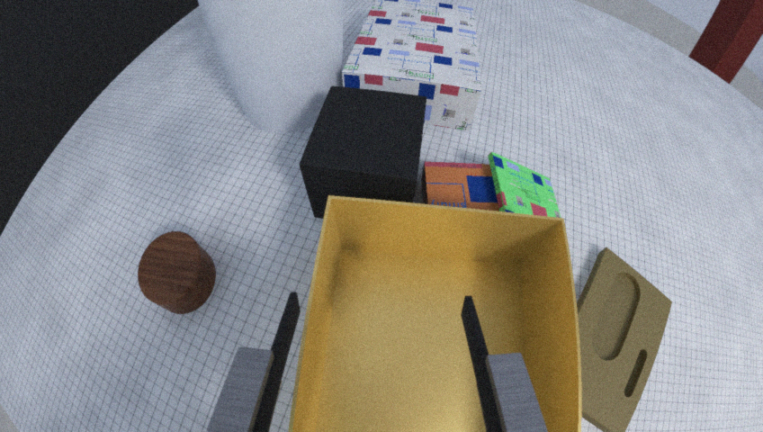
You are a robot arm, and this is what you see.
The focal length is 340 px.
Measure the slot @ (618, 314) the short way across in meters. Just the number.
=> 0.034
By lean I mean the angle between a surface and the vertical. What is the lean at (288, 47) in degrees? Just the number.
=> 2
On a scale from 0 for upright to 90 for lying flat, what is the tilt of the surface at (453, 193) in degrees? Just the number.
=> 90
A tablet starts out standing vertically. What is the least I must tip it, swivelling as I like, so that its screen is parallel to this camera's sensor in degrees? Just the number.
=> 60
